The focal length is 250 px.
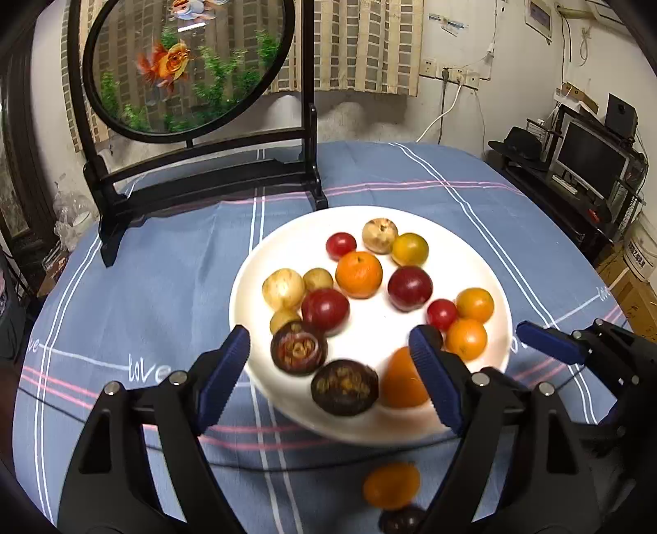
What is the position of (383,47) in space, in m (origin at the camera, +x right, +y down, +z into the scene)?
(0.187, -0.715, 0.606)

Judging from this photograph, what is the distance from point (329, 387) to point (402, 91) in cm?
94.2

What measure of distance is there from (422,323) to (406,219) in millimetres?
129

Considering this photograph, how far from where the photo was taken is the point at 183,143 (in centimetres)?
80.8

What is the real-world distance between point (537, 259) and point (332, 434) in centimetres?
34.4

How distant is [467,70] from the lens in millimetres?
761

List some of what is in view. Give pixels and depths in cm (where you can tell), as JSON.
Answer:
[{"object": "white plate", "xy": [472, 263], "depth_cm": 24.3}, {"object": "monitor", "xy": [591, 160]}, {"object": "dark fruit", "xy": [400, 520]}, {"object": "round goldfish panel", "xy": [184, 61]}, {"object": "blue striped cloth", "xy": [143, 287], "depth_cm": 23.9}, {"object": "orange fruit", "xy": [390, 484]}]

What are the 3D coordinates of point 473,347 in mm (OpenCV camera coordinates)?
(111, 66, 162)

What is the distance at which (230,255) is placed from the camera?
0.28 meters

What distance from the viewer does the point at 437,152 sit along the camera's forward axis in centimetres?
49.1

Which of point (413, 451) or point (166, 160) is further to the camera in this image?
point (166, 160)

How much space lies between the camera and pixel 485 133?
971 millimetres

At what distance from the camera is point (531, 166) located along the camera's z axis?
2.515ft

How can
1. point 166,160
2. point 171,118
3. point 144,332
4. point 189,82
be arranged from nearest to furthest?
point 144,332
point 189,82
point 171,118
point 166,160

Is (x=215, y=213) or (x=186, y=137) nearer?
(x=186, y=137)

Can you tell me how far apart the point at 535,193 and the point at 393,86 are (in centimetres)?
72.7

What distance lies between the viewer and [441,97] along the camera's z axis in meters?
0.85

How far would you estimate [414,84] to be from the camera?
2.288ft
